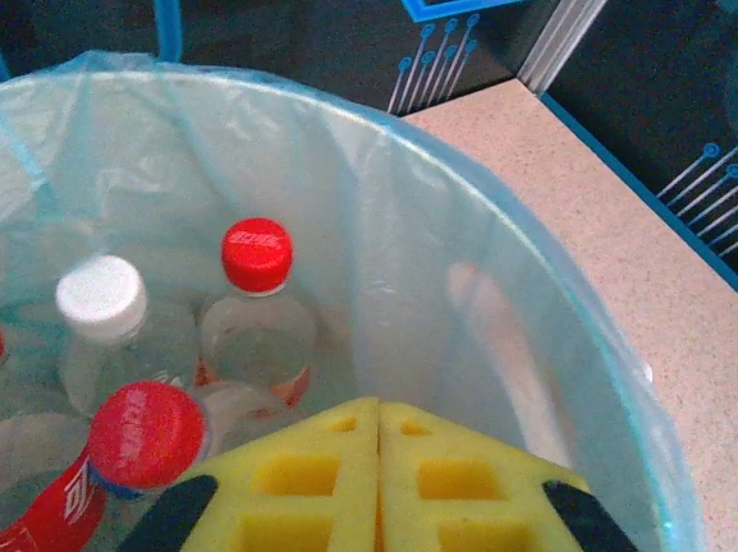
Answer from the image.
Putting the red cap @ (256, 248) and the white cap @ (102, 295) in a lunchbox without changing their sideways order in the image, on which side does the white cap @ (102, 295) end up: right or left?
A: left B: right
A
Which sideways nudge to the white cap @ (102, 295) is the risky one with the red cap @ (256, 248) nearby, left or right from the camera's view?
A: left B: right
B
